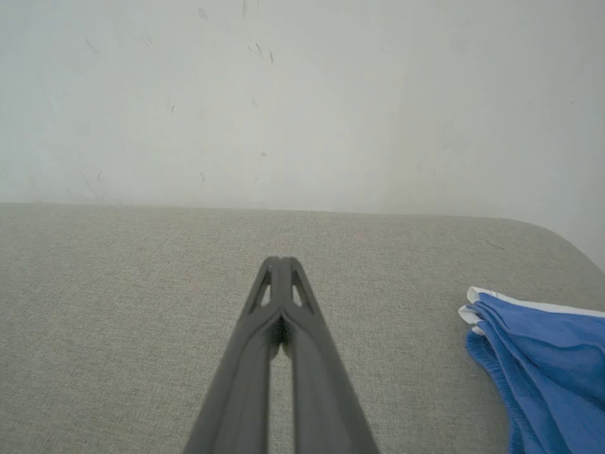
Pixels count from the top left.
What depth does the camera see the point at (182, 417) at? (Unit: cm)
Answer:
Approx. 20.6 centimeters
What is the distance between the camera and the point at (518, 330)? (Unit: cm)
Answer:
Approx. 21.4 centimeters
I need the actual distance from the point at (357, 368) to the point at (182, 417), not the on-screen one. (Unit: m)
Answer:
Approx. 0.130 meters
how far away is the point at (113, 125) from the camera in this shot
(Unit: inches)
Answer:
Approx. 21.6 inches
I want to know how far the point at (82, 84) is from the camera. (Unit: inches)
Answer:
Approx. 20.1 inches
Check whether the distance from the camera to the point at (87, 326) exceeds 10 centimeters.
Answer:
Yes
